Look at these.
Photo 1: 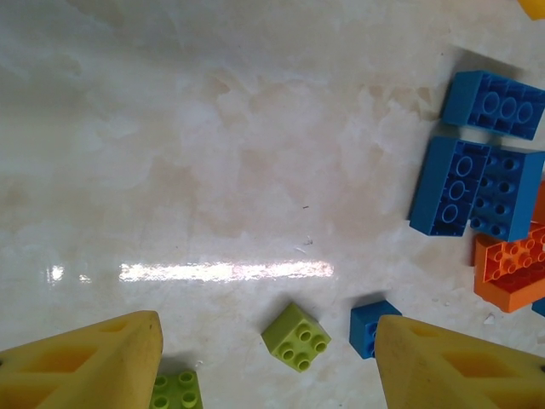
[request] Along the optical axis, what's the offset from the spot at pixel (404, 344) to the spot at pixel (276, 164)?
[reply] The spot at pixel (276, 164) is 11.8cm farther back.
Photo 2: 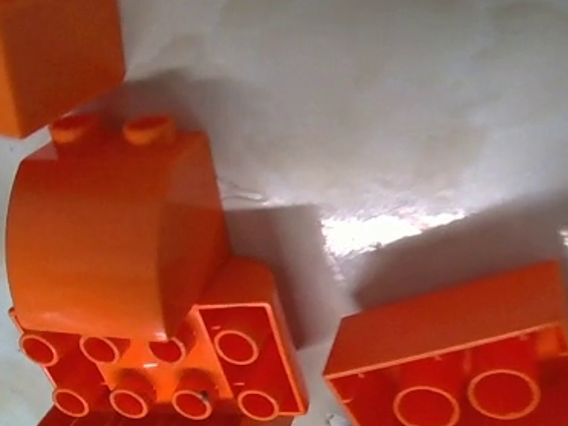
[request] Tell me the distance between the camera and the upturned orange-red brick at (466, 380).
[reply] 11.1cm.
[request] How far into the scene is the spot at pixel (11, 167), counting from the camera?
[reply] The camera is 14.4cm from the spot at pixel (11, 167).
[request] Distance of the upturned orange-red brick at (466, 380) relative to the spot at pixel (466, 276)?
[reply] They're about 2.3cm apart.
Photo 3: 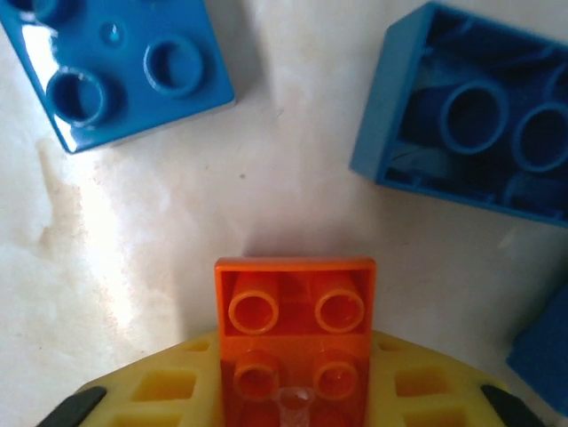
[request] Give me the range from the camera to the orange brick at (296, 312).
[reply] It's 7.1cm away.
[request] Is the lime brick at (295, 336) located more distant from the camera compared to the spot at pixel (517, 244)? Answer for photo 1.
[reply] Nope
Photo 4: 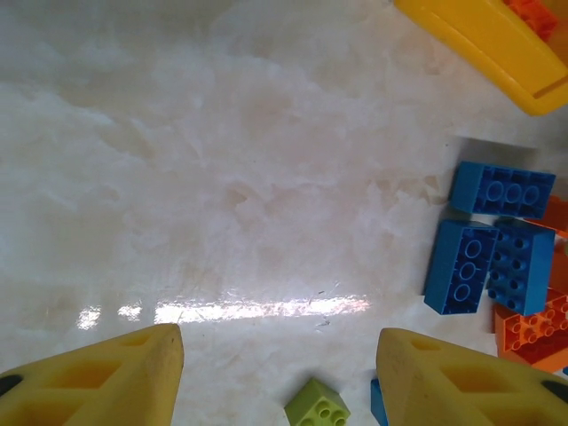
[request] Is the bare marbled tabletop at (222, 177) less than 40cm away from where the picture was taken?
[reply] Yep
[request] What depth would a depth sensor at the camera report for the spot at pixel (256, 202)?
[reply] 20.7cm.
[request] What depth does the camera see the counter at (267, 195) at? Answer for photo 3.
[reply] 8.6cm.
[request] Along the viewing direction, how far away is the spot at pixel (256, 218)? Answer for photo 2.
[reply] 13.1cm, roughly.
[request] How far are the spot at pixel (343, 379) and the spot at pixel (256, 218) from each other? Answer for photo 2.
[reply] Estimated: 3.9cm.
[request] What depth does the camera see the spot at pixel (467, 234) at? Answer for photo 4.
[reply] Roughly 23.5cm.
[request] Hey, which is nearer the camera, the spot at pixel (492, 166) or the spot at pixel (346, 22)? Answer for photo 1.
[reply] The spot at pixel (346, 22) is nearer.
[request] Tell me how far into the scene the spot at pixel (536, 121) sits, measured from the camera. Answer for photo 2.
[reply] It's about 10.4cm away.
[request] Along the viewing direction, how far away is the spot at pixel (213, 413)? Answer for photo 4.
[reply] 23.6cm or so.
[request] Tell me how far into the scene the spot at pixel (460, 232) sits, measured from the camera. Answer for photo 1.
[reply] The depth is 22.9cm.
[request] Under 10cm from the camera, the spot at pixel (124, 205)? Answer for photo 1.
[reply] Nope
